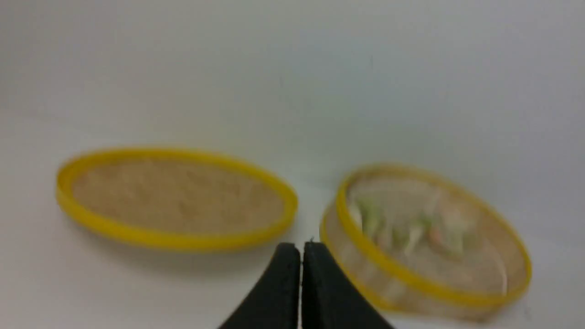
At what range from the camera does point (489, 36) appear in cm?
51.6

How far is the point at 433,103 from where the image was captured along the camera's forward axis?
1.885ft

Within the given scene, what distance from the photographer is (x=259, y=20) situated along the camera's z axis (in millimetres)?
501

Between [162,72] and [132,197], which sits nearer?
[132,197]

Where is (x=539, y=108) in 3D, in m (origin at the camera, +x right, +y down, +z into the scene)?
(0.342, -0.085, 0.581)

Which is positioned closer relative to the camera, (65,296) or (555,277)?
(65,296)

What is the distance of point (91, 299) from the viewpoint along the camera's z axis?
14.30 inches

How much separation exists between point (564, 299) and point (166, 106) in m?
0.62

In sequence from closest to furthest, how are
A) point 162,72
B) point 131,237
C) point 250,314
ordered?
point 250,314
point 131,237
point 162,72

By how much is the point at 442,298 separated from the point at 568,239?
44.6 cm

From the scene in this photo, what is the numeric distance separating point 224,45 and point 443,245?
1.226ft

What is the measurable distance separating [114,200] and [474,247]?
452 mm

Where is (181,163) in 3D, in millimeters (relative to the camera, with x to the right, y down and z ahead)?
(-146, -8, 536)

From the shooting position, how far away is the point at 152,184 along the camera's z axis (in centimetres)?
47.6

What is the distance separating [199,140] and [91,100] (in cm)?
15.3

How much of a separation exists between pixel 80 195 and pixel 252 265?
0.18 meters

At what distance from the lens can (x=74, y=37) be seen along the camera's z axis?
511 mm

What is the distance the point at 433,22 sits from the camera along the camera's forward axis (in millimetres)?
504

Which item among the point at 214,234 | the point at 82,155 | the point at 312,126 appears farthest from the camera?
the point at 312,126

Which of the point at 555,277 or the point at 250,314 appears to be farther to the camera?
the point at 555,277

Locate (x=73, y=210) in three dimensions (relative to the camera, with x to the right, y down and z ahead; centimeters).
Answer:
(-18.8, 3.5, 35.3)

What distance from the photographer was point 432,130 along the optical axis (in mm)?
603

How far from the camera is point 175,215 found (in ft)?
1.38
